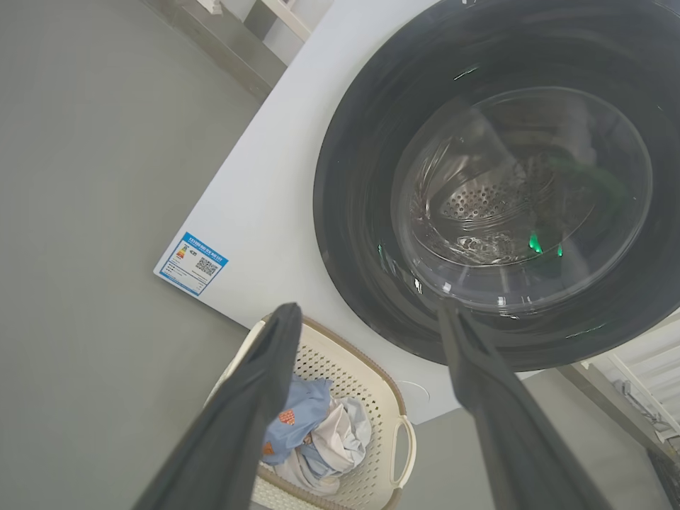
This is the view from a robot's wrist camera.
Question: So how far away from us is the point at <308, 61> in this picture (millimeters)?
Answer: 338 mm

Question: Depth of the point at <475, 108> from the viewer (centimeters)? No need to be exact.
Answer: 35 cm

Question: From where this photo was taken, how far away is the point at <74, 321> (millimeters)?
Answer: 475 mm

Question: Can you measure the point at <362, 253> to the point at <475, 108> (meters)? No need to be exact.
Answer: 0.21 m

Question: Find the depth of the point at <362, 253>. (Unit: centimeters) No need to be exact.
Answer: 44 cm

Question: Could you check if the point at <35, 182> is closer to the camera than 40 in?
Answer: yes

